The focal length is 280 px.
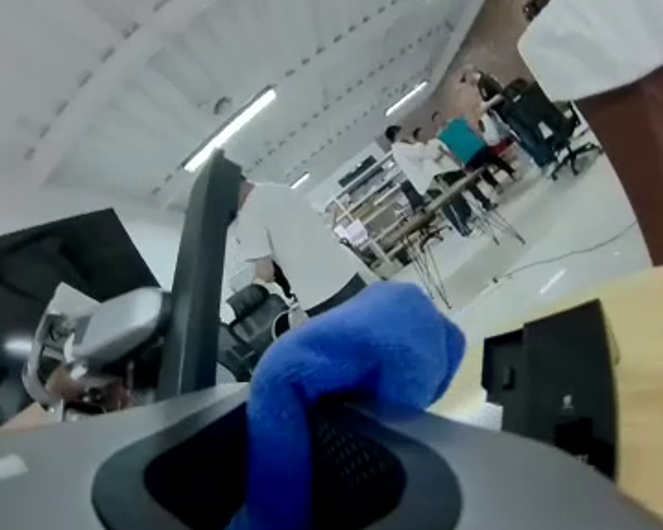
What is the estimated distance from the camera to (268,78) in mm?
2747

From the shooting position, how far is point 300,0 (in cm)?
198.2

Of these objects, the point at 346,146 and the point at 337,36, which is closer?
the point at 337,36

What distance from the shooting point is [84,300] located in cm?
17.4

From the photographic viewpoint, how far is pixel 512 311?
1.647m

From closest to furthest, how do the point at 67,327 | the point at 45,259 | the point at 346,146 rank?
the point at 67,327
the point at 45,259
the point at 346,146

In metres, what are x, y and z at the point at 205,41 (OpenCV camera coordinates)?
(-0.984, -1.872, 1.752)

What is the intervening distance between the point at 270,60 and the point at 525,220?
312.8cm

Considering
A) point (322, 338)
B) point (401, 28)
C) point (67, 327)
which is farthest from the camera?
point (401, 28)

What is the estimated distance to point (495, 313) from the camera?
1758 millimetres

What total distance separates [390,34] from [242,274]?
4.143m

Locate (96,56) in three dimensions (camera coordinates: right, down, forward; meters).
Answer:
(-1.524, -1.415, 1.164)

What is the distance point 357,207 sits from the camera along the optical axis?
480.0 centimetres

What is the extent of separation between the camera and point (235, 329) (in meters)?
1.726

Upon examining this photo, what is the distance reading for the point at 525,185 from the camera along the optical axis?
11.291 ft

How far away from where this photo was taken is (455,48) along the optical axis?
4.375 m

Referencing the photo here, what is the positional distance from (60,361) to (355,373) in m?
0.212

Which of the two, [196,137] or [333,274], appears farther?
[196,137]

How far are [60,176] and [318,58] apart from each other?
3185 millimetres

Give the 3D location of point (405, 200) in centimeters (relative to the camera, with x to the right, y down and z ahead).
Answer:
(128.8, -110.1, 473.0)

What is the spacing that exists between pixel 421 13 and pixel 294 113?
2.644m

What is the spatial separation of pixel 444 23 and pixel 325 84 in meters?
2.852
